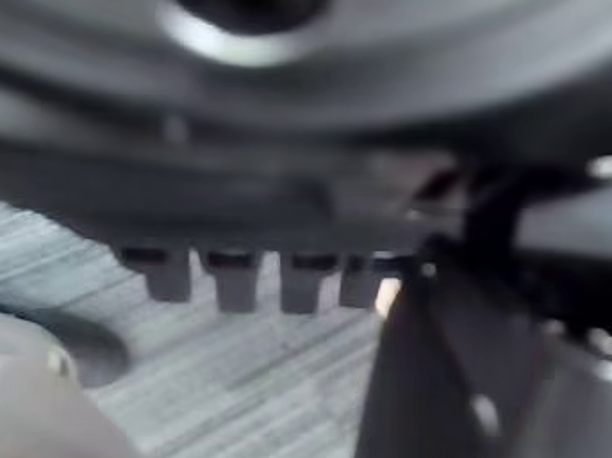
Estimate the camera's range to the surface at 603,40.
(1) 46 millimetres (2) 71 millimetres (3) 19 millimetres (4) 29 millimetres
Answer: (1)
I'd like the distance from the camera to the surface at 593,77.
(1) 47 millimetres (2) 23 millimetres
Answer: (1)
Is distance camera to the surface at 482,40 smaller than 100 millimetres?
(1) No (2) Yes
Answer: (2)
